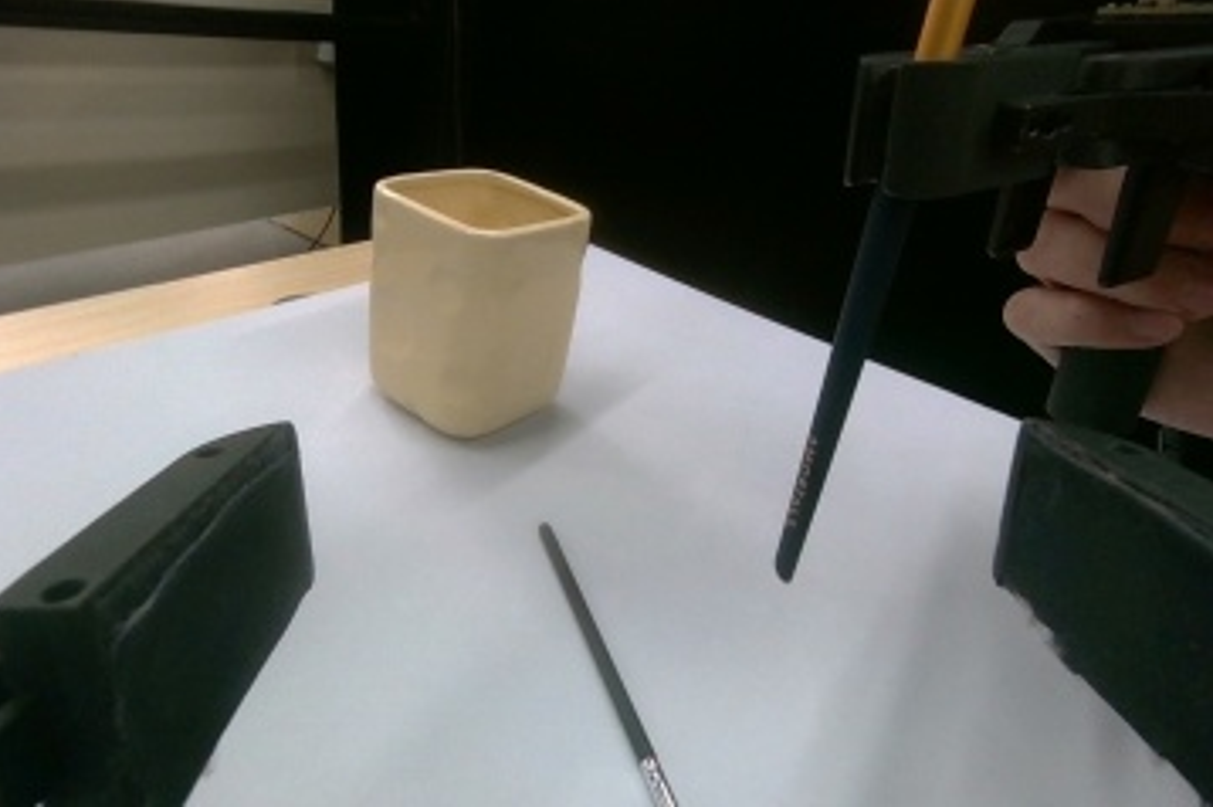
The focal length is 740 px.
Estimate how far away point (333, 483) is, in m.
0.32
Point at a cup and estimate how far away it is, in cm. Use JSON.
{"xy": [482, 239], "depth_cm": 30.5}
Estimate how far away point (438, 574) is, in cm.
28.7
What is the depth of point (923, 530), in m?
0.37
